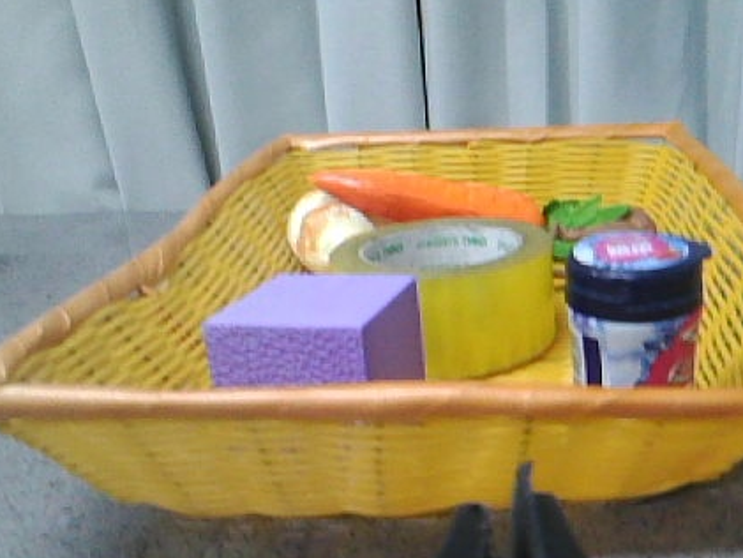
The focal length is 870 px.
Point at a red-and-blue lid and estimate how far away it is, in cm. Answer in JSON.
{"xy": [637, 304], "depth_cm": 28.2}
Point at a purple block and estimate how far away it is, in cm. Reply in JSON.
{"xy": [313, 332], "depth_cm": 29.3}
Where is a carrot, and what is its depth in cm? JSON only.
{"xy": [429, 195], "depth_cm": 51.3}
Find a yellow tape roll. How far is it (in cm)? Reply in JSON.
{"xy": [454, 292], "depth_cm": 38.1}
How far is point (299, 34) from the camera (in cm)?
73.5
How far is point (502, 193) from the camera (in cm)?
53.2
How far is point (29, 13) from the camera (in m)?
0.72
